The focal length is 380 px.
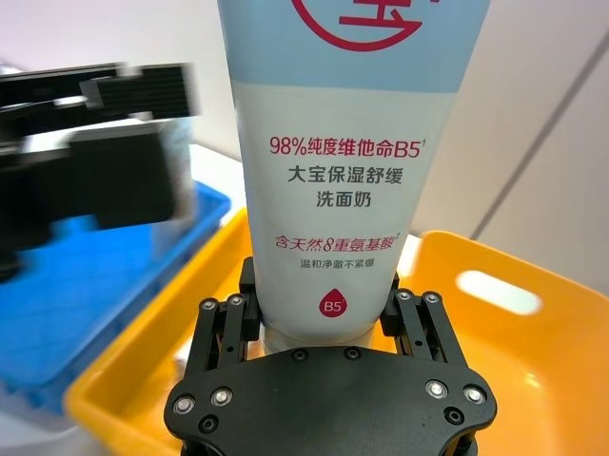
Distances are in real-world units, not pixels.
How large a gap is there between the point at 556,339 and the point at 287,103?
432mm

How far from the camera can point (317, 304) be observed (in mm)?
132

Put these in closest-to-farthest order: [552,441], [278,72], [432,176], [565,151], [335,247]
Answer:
1. [278,72]
2. [335,247]
3. [552,441]
4. [565,151]
5. [432,176]

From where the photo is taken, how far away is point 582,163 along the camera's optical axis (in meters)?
0.403

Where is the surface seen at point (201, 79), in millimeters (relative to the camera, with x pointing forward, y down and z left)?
(553, -220, 156)

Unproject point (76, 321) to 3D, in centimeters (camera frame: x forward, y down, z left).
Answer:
(33.7, 8.7, 20.9)

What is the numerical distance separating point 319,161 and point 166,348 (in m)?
0.291

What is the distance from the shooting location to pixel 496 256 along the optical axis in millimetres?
354

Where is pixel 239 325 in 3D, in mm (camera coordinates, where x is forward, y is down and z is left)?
(139, 37, 25)

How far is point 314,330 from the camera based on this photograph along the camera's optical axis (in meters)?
0.141

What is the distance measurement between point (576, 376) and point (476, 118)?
0.956 feet

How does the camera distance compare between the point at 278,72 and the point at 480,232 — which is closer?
the point at 278,72

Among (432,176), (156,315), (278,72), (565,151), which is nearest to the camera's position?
(278,72)

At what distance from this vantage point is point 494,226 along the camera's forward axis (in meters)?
0.494

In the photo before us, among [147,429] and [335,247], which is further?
[147,429]

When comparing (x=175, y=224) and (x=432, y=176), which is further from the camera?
(x=432, y=176)

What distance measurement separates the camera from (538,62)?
1.214 feet

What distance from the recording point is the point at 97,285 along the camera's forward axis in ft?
1.212

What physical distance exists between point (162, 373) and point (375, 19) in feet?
1.067

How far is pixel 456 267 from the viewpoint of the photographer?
0.382 meters

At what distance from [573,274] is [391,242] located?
1.590ft

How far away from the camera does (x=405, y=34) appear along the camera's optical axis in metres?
0.078

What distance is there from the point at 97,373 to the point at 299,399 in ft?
0.635
